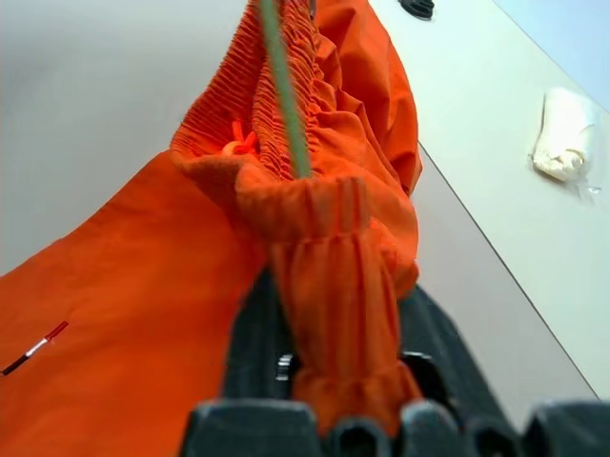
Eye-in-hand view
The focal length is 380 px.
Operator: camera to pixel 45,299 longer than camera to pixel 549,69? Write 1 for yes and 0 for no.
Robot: 0
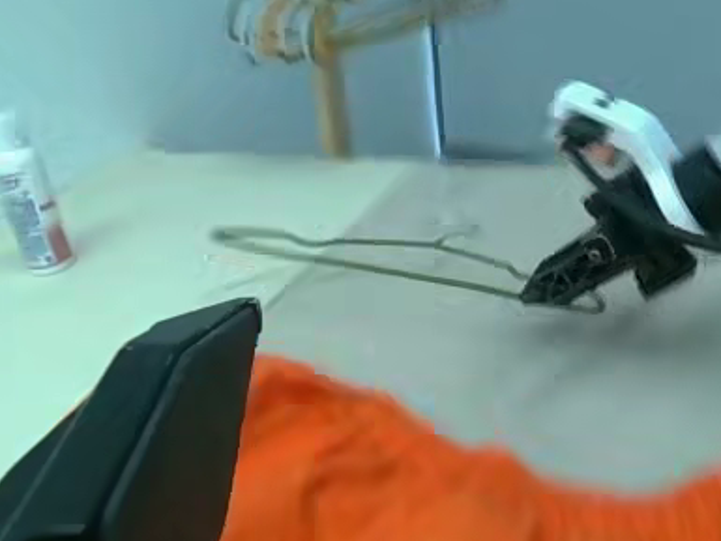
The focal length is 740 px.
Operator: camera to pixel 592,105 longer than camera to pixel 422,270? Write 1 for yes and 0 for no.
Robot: 0
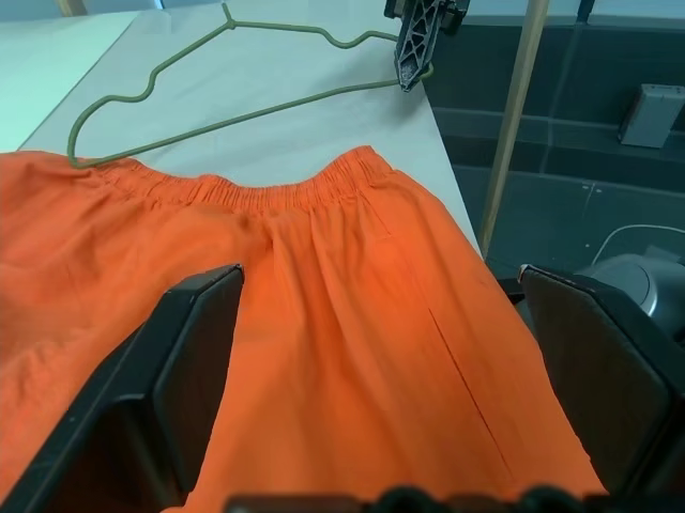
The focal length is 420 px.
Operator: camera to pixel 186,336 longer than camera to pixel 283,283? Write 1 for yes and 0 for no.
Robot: 0
